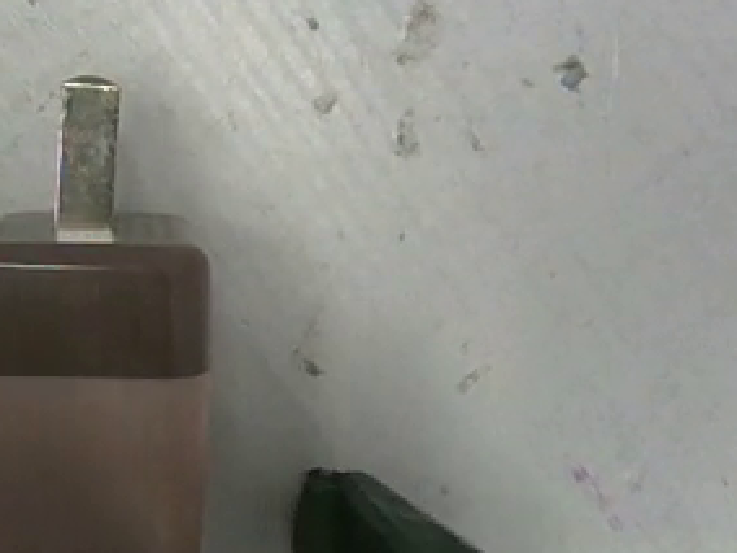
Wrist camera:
Prompt: Which is the closer of the two, the spot at 577,536 or the spot at 177,393?
Response: the spot at 177,393

Prompt: How far does the camera sit from the spot at 86,167? Roughly is fine. Don't use digits.
Response: one hundred fourteen millimetres

Prompt: Range to the spot at 683,99? Roughly is fine. Don't use digits.
Response: one hundred fifty-eight millimetres

Prompt: The spot at 234,401 is how far from the camera? Roughly is fine. Don't use digits.
Response: one hundred fifty-one millimetres

Prompt: For this image, determine the depth of the spot at 159,164. Roughly is fine. Don't use digits.
Response: one hundred forty-six millimetres

Prompt: distance from camera to the spot at 512,37? Roughly is fine. Don't use digits.
Response: one hundred fifty-three millimetres

